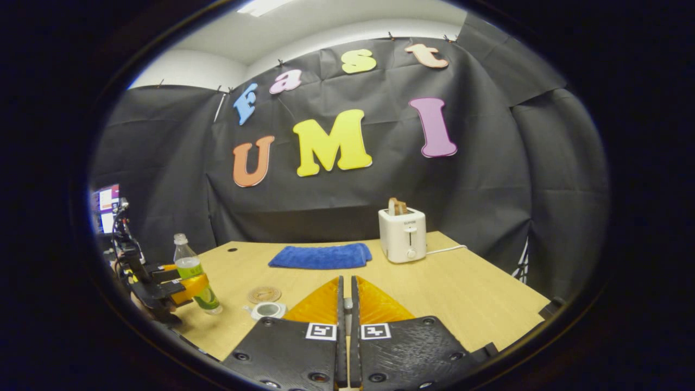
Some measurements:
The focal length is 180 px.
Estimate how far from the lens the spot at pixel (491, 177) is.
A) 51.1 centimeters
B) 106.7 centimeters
A
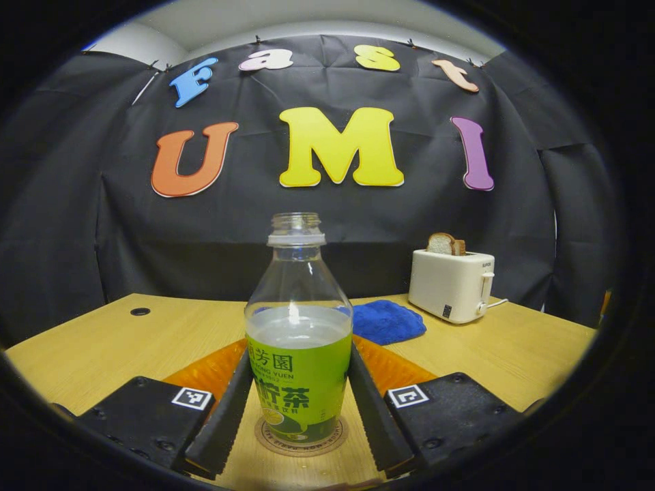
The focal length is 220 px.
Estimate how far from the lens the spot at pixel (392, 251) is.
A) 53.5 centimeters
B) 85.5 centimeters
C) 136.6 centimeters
A
